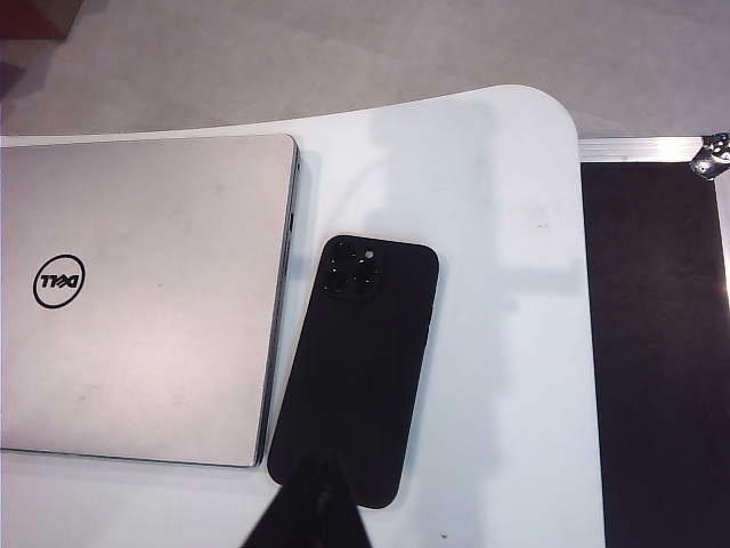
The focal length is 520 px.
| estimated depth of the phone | 31 centimetres |
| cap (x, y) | cap not found |
